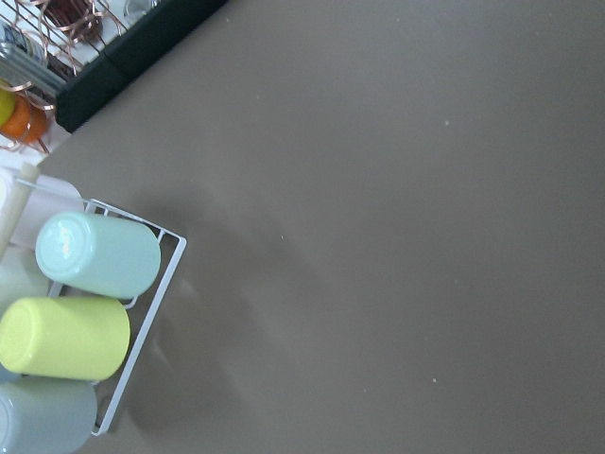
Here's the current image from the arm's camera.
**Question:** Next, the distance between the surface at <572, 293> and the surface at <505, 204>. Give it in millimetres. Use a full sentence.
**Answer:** The distance separating the surface at <572, 293> and the surface at <505, 204> is roughly 103 millimetres.

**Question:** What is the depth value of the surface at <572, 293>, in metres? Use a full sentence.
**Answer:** The surface at <572, 293> sits 0.411 metres from the camera.

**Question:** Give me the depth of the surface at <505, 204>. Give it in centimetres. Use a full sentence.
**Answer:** The z-distance from the camera to the surface at <505, 204> is 43.8 centimetres.

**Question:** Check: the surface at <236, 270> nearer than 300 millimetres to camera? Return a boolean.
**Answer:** false

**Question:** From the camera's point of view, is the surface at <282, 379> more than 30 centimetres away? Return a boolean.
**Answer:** true

